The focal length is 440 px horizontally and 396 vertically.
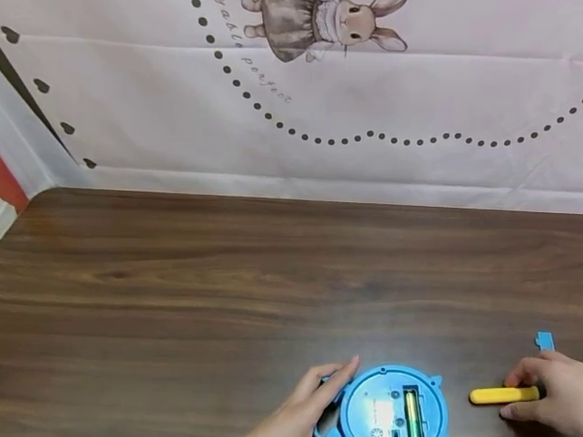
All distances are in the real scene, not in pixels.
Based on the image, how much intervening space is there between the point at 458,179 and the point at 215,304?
0.38m

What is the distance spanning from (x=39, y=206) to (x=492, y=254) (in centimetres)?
65.3

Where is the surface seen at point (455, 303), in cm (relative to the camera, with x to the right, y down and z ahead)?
(20.4, 11.8, 52.0)

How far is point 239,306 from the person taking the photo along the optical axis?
0.55 metres

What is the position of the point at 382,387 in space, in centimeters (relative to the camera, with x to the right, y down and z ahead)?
(9.0, 18.8, 42.2)

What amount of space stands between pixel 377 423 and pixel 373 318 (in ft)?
0.48

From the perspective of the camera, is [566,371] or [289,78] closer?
[566,371]

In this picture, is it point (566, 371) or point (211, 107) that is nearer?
point (566, 371)

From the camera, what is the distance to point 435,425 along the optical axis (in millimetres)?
392

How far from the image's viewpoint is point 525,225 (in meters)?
0.62

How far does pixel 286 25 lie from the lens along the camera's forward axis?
1.636ft

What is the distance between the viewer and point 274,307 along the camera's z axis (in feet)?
1.78

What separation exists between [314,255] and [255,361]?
17.5 cm

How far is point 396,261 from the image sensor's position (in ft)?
1.90

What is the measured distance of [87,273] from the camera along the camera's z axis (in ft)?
2.00

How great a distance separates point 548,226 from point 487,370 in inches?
11.62

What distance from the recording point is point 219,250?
0.62 meters

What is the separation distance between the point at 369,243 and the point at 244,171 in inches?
8.32

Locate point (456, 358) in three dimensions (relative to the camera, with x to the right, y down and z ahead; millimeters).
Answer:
(185, 176, 466)

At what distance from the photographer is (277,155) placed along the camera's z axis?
0.63m
